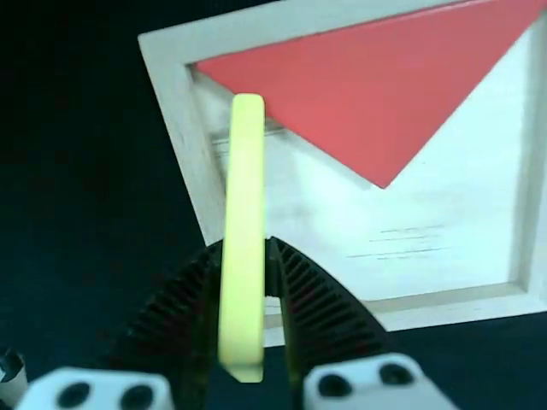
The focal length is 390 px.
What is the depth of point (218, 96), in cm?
12.4
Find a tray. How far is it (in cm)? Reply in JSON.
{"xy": [182, 120], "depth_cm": 12.5}
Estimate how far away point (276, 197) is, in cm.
14.1
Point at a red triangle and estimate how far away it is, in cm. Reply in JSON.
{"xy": [376, 93], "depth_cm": 12.0}
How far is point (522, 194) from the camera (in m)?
0.142
